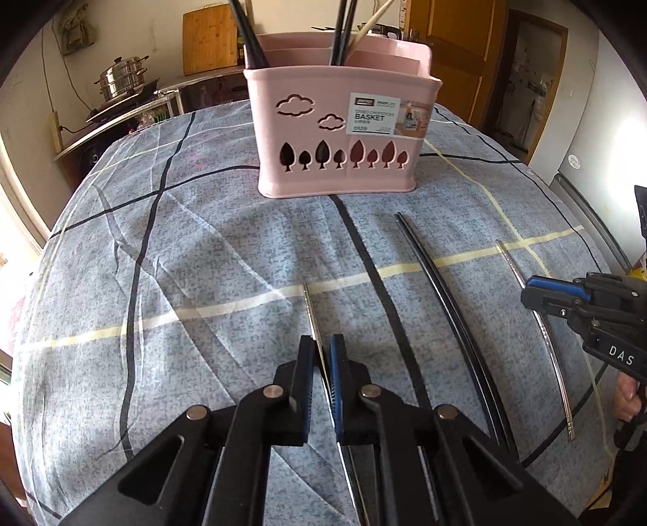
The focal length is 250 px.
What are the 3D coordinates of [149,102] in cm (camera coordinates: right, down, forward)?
(-71.9, -74.4, 66.0)

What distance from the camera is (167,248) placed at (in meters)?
0.161

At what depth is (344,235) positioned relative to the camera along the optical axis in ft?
0.568

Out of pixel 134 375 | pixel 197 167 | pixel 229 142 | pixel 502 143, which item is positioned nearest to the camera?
pixel 134 375

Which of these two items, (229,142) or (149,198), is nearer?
(149,198)

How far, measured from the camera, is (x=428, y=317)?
0.137m

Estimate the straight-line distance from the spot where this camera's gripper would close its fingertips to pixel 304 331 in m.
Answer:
0.010

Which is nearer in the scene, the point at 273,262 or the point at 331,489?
the point at 331,489

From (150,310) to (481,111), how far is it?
6.769ft

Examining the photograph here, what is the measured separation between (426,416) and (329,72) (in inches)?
7.40

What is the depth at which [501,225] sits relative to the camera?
0.190 m

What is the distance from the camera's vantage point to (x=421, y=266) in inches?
6.25

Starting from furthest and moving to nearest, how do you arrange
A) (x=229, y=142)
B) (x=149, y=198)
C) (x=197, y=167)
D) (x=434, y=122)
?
(x=434, y=122) → (x=229, y=142) → (x=197, y=167) → (x=149, y=198)

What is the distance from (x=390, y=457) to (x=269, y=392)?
0.147 ft

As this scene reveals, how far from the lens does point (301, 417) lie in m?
0.070

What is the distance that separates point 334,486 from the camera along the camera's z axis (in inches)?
3.36

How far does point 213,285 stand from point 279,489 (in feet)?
0.397

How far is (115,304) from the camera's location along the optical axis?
5.22 inches

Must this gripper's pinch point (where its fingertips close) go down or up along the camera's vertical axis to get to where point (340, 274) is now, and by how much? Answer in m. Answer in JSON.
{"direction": "up", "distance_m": 0.037}

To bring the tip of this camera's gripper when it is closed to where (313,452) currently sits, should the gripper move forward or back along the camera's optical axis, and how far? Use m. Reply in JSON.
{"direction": "back", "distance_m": 0.035}

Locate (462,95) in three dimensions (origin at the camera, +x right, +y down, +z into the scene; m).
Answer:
(0.930, -1.193, 1.089)

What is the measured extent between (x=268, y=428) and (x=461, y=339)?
11.9 centimetres

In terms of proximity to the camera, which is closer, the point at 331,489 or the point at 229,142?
the point at 331,489

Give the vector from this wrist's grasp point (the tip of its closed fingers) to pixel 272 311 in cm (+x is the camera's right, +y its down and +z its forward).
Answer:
(-2.6, -1.6, 0.7)

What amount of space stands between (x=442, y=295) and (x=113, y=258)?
25.5 centimetres

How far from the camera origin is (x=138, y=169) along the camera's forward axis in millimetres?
242

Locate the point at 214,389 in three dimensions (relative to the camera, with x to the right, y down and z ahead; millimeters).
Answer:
(-54, 56, 110)
